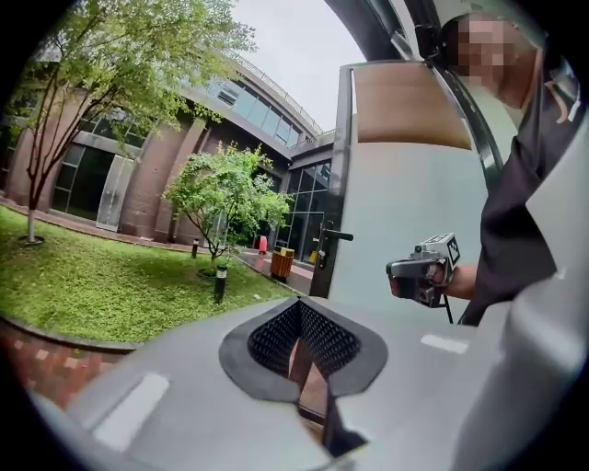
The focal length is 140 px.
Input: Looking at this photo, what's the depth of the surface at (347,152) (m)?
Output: Roughly 0.57 m
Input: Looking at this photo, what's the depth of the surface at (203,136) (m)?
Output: Roughly 4.35 m
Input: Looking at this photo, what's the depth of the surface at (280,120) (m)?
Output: Roughly 6.51 m
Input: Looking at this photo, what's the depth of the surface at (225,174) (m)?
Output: Roughly 2.11 m
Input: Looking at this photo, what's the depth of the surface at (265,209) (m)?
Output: Roughly 2.67 m
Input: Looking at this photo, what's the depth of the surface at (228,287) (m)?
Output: Roughly 2.17 m
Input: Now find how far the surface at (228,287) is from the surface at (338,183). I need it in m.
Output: Roughly 2.38 m
